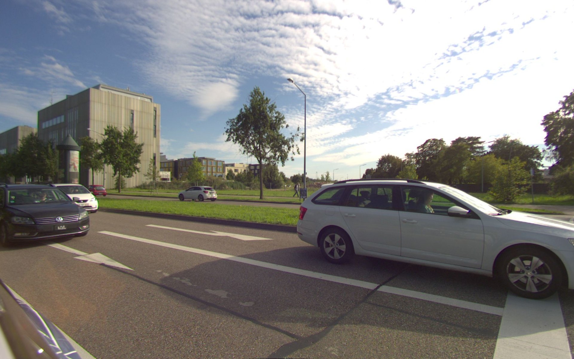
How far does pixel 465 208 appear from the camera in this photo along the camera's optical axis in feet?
15.1

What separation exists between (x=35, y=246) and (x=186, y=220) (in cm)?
482

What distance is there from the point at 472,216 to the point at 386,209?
115 cm

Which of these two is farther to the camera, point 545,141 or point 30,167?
point 30,167

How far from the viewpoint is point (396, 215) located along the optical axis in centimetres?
459

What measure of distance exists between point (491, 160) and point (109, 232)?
261 ft

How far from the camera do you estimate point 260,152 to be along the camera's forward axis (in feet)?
96.7

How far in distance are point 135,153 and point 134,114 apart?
36.3 meters

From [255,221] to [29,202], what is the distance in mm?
7293

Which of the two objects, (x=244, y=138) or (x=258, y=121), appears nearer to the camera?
(x=258, y=121)

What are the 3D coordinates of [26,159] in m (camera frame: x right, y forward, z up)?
(-57.83, 67.33, 4.16)

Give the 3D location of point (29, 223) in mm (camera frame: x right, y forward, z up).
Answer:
(-6414, 7569, -1104)

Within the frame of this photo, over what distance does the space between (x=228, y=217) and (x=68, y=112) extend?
292 ft

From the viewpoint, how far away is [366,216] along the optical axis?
16.1 ft

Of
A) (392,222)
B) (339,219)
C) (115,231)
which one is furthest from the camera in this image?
(115,231)

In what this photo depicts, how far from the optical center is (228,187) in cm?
7784

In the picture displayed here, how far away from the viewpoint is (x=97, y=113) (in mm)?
71582

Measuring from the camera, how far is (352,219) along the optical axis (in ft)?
16.5

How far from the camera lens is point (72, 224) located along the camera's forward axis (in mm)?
8957

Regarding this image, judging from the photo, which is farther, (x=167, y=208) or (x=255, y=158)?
(x=255, y=158)

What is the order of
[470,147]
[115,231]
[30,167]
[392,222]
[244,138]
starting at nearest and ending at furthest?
[392,222], [115,231], [244,138], [30,167], [470,147]

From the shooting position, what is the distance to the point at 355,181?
213 inches

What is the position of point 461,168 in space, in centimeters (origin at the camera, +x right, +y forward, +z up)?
(4439, 7416, 244)
